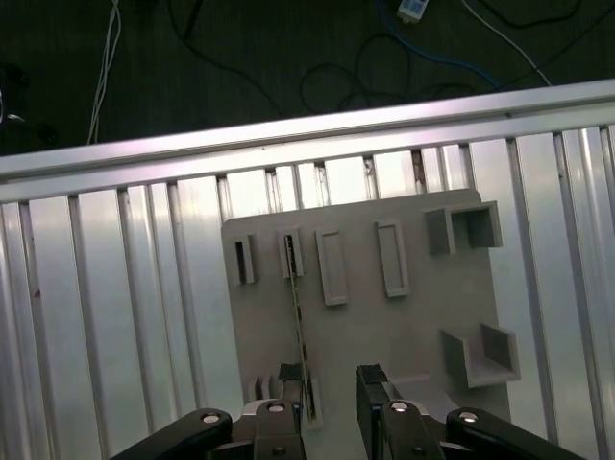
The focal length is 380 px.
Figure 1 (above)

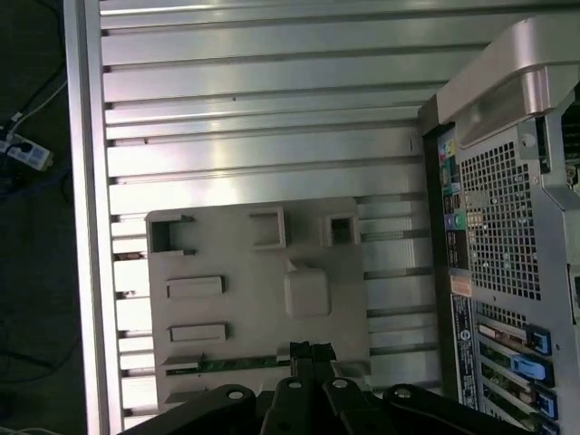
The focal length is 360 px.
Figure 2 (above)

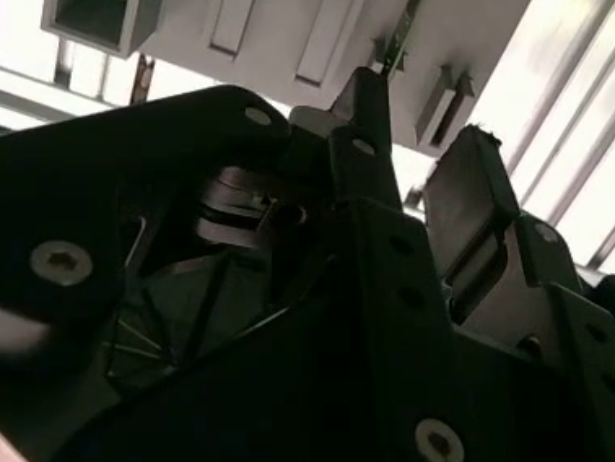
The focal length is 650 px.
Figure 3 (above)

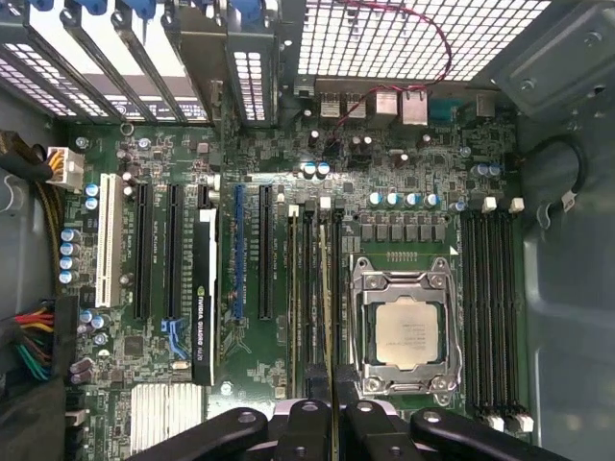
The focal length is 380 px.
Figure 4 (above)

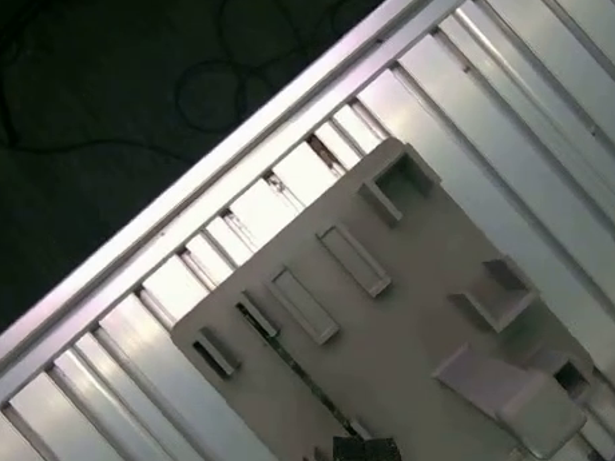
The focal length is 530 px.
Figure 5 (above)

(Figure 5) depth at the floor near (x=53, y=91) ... 124 centimetres
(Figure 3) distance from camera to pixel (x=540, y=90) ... 32 centimetres
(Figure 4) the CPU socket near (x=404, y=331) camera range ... 26 centimetres
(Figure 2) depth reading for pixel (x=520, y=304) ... 25 centimetres
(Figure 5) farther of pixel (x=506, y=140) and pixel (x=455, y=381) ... Pixel (x=506, y=140)
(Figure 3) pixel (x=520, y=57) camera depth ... 31 centimetres
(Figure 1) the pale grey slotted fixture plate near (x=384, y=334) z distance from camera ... 30 centimetres
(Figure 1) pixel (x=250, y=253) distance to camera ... 27 centimetres
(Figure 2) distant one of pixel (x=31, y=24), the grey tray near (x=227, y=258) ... Pixel (x=31, y=24)
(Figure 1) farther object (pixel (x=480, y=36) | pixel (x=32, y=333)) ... Pixel (x=480, y=36)
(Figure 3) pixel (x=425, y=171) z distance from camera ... 35 centimetres
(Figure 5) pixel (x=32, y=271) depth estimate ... 121 centimetres
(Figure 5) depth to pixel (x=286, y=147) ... 38 centimetres
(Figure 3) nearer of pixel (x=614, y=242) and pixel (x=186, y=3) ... Pixel (x=186, y=3)
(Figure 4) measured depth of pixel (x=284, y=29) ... 19 centimetres
